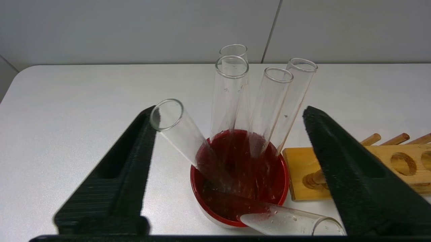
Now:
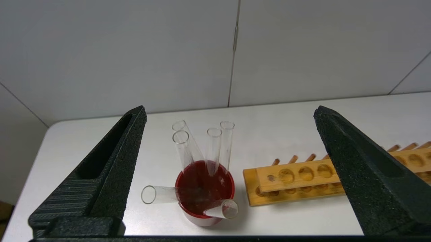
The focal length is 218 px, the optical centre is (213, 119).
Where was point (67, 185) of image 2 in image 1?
on the gripper
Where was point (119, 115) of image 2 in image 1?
[113, 64]
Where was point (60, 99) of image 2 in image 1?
[26, 32]
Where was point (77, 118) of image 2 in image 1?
[57, 64]
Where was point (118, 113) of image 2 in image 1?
[111, 60]
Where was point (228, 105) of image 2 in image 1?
[262, 61]
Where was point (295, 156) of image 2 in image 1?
[375, 135]
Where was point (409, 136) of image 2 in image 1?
out of view
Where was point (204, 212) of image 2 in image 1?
[238, 217]
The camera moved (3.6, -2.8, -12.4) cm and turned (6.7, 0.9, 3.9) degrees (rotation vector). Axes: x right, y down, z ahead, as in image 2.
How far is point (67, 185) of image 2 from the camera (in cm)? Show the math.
Same point in image 1: it moves with the camera, so can't triangulate
Depth by eye ≈ 7.2 cm
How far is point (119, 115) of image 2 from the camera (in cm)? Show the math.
Same point in image 1: (113, 64)
Lens distortion: small
With the camera's turn undone = (113, 64) rotated by (-6.7, -0.9, -3.9) degrees = (108, 97)
Parallax in y = 97 - 115 = -18 px
Pixels from centre = 97 - 119 = -22 px
Depth = (focal length × move down - pixels from centre × move ahead) / parallax = (218 × (-2.8) - (-22) × (-12.4)) / (-18) = (-610.4 - 272.8) / (-18) = -883.2 / (-18) = 49.1 cm
